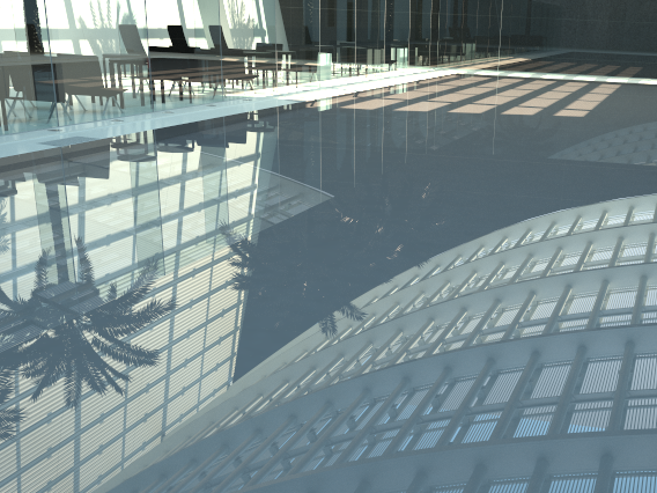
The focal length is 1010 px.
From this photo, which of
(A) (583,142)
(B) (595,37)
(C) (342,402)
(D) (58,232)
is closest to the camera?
(C) (342,402)

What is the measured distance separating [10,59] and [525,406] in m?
11.5

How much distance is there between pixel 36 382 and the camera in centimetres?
501

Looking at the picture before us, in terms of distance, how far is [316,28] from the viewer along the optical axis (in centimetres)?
2567

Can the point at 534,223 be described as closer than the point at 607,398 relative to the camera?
No

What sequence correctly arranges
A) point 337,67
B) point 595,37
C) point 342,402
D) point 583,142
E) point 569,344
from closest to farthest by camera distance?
point 342,402
point 569,344
point 583,142
point 337,67
point 595,37

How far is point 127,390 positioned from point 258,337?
106cm

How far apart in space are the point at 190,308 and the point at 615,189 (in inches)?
264

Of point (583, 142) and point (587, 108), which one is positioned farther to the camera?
point (587, 108)

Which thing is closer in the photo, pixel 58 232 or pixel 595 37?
pixel 58 232

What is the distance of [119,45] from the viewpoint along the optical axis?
17.2 metres

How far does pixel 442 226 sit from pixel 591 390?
4327 mm

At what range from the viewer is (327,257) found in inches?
309

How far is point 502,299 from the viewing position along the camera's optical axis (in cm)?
671

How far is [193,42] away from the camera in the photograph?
772 inches

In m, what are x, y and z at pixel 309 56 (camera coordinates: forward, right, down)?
(25.33, -0.38, -4.26)

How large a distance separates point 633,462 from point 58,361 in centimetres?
295

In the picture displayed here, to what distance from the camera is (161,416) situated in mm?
4580

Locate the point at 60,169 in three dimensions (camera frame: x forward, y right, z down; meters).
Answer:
(11.91, -2.90, -0.77)

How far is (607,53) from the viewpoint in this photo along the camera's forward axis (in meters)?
35.8

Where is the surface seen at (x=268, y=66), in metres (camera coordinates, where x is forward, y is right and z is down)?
(22.99, -1.20, -3.64)

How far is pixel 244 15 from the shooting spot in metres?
21.7

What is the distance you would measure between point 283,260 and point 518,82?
1002 inches
